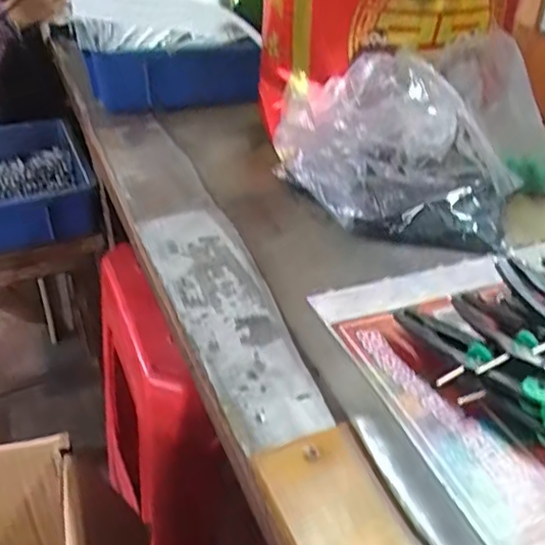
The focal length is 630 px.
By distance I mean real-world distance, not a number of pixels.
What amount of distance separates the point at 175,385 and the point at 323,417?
255mm

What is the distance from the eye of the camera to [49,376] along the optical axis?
1.276 m

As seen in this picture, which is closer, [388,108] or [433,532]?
[433,532]

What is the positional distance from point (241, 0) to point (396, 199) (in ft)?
1.213

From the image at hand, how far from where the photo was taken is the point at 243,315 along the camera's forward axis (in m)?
0.444

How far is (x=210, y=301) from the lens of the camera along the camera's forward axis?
0.456 m

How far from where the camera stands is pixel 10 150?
3.428 feet

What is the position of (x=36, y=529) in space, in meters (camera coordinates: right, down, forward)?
(-0.213, 0.232, 0.568)

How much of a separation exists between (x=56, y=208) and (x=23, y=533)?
404 mm

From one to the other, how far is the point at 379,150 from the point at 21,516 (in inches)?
17.52

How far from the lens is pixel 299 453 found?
335 millimetres

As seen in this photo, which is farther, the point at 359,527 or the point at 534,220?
the point at 534,220

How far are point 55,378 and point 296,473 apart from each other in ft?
3.498

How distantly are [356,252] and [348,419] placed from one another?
0.612 ft

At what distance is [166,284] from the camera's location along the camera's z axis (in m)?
0.471

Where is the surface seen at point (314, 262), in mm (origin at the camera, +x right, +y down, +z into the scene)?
(34, -8, 503)

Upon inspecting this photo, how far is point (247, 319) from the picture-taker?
1.440 ft

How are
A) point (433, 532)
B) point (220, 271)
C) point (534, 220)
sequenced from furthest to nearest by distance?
1. point (534, 220)
2. point (220, 271)
3. point (433, 532)

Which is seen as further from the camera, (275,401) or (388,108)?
(388,108)

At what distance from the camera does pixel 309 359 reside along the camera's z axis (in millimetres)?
399

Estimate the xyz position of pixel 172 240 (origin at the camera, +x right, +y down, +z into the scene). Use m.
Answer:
(-0.082, -0.027, 0.524)

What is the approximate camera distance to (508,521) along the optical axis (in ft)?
0.990

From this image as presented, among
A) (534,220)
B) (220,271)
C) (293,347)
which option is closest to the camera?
(293,347)
